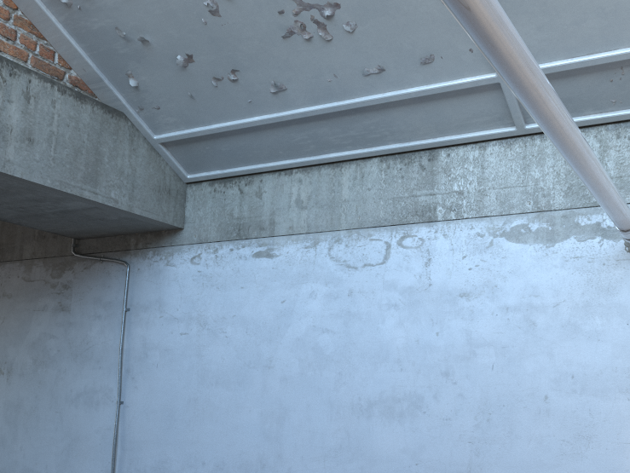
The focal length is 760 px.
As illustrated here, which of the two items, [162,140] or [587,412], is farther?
[162,140]

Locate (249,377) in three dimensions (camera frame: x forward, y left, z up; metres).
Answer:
(5.11, 0.45, -0.96)

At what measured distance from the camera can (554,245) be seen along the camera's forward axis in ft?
13.9

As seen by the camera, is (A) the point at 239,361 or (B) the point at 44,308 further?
(B) the point at 44,308

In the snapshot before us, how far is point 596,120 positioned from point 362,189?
1497mm

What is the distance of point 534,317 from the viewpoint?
4.22 m

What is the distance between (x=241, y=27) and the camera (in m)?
4.37

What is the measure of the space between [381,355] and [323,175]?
1296 millimetres

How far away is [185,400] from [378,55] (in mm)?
2739

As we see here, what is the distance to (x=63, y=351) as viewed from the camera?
19.9ft

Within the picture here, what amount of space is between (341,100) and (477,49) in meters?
0.92

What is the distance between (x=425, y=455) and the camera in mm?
4377

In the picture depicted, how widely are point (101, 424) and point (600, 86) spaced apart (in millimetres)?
4187

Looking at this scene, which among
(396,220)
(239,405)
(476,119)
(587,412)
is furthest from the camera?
(239,405)

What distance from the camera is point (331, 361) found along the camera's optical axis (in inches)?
190

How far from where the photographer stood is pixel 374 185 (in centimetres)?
491

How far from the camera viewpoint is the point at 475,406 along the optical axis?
4287mm

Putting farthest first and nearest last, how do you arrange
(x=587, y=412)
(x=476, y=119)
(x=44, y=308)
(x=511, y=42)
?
(x=44, y=308), (x=476, y=119), (x=587, y=412), (x=511, y=42)

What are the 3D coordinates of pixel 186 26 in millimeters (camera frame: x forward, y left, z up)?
(4477, 746, 1216)

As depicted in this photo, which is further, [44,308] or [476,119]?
[44,308]

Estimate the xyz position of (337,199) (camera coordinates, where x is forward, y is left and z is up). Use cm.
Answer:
(503, -15, 24)

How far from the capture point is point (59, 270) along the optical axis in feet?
20.5

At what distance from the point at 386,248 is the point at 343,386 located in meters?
0.91
